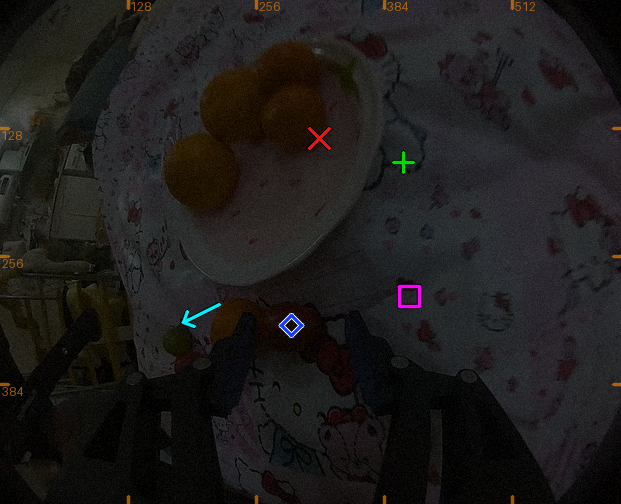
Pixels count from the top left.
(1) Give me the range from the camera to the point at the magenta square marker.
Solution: About 10.3 cm.
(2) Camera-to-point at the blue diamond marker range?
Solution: The point at the blue diamond marker sits about 12.7 cm away.
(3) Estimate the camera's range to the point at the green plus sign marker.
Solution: 10.8 cm from the camera.
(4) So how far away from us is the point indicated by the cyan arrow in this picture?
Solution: It's 22.1 cm away.
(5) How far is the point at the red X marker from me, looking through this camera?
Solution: Approximately 14.3 cm.
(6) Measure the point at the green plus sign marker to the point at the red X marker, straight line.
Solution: 6.1 cm
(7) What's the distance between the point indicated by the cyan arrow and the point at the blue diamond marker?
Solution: Roughly 15.3 cm in a straight line.
